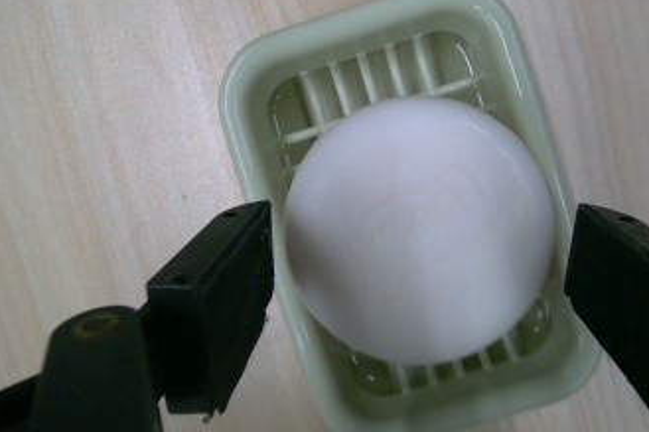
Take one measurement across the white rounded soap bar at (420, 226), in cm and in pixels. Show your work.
Actual size ~ 6.2 cm
Edge pixels: (420, 97), (420, 363)
Size in the image = 363 - 97 = 266 px
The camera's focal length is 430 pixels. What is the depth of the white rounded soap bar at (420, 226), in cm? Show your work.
Distance = focal length * actual size / size in the image = 430 * 6.2 / 266 = 10.0 cm
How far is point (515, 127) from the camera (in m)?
0.120
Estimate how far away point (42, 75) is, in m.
0.152
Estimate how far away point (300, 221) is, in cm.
9.9
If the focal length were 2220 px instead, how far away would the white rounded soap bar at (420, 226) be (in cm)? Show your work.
Distance = focal length * actual size / size in the image = 2220 * 6.2 / 266 = 51.7 cm
